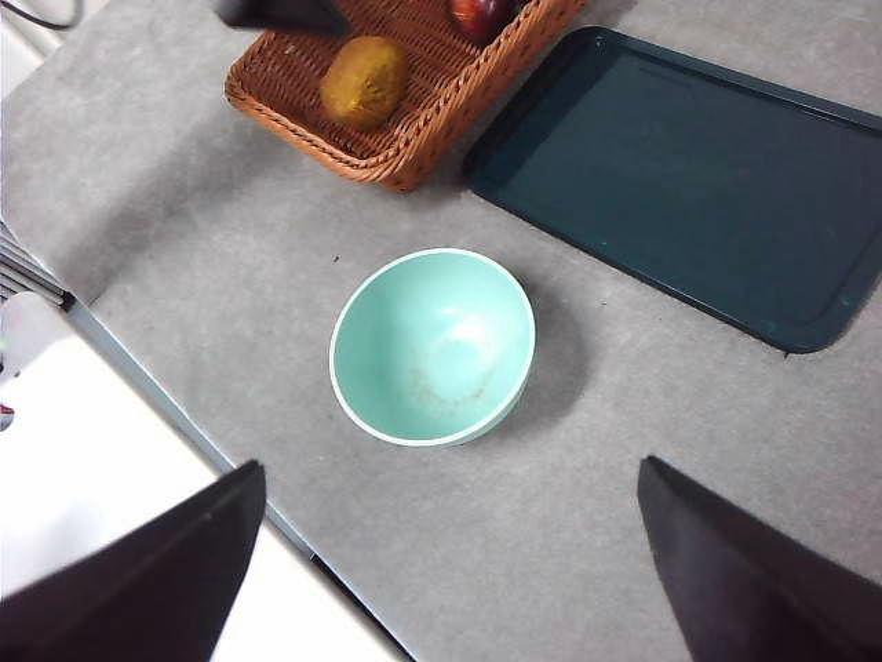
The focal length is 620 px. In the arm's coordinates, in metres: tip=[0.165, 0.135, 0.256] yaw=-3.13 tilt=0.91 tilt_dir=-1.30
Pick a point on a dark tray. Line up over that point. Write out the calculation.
Dark tray: pixel (689, 181)
Going straight down, the gripper lands at: (590, 598)
Offset right in the picture ~ 0.088 m
Offset up in the picture ~ 0.243 m
Picture right, in the arm's axes = (cos(yaw), sin(yaw)) = (cos(-3.13), sin(-3.13)) = (-1.000, -0.012)
Picture up, in the arm's axes = (-sin(yaw), cos(yaw)) = (0.012, -1.000)
Move = offset right * picture right + offset up * picture up = 0.088 * (-1.000, -0.012) + 0.243 * (0.012, -1.000) = (-0.085, -0.244) m
New position = tip + move = (0.165, 0.135) + (-0.085, -0.244) = (0.080, -0.109) m
Length of the move = sqrt((-0.085)**2 + (-0.244)**2) = 0.258 m
Lined up to begin with (within 0.02 m)? 0.258 >= 0.02, so no
